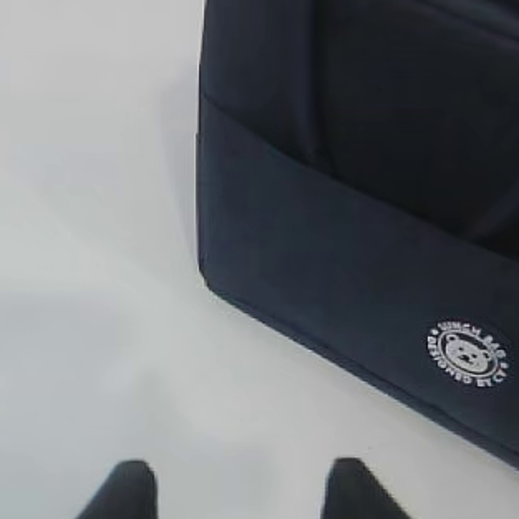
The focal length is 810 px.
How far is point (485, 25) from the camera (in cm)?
24.8
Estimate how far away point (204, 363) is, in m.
0.41
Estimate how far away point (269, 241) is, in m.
0.37
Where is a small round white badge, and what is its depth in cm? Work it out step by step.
Position in the image: (470, 357)
Endpoints: (430, 329), (504, 379)
Size in pixels = sqrt((504 - 430)**2 + (379 - 329)**2) = 89 px
Real size ~ 3.4 cm
Distance = focal length * real size / size in pixels = 810 * 3.4 / 89 = 30.9 cm
